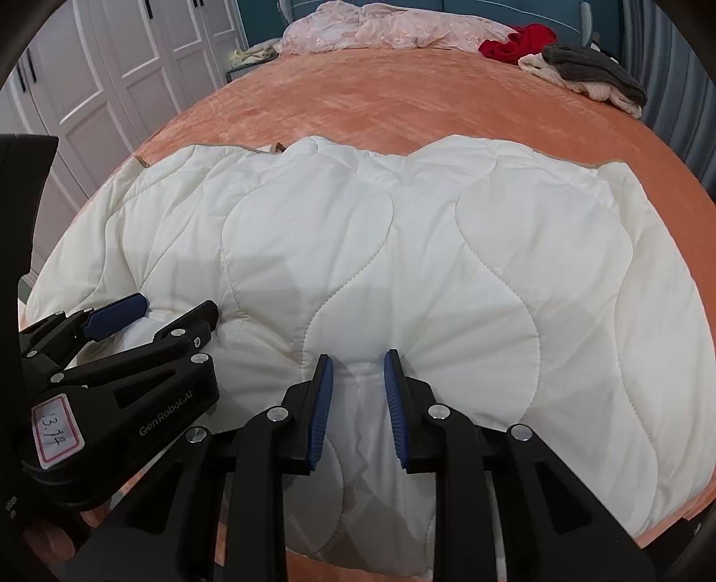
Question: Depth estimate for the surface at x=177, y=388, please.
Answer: 2.8 in, roughly.

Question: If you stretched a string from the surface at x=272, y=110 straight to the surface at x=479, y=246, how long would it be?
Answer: About 18.7 in apart.

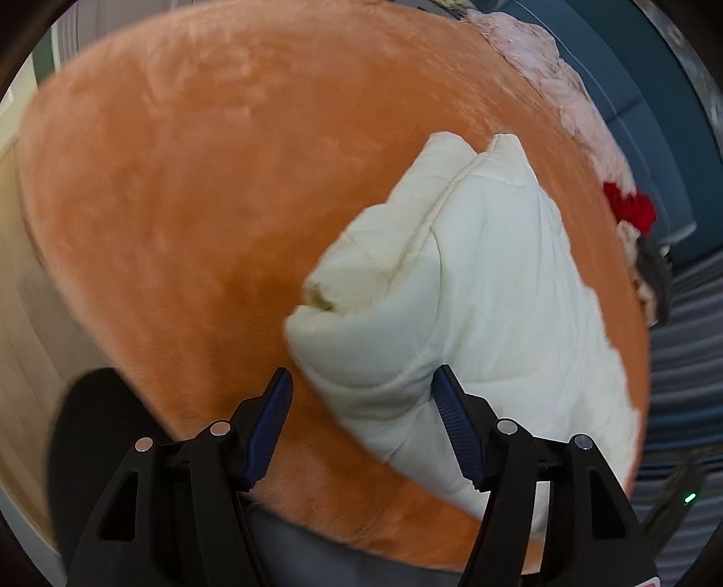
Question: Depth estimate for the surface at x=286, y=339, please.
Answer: 5.0 in, roughly.

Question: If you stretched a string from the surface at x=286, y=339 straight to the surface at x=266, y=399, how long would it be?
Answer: About 1.6 in apart.

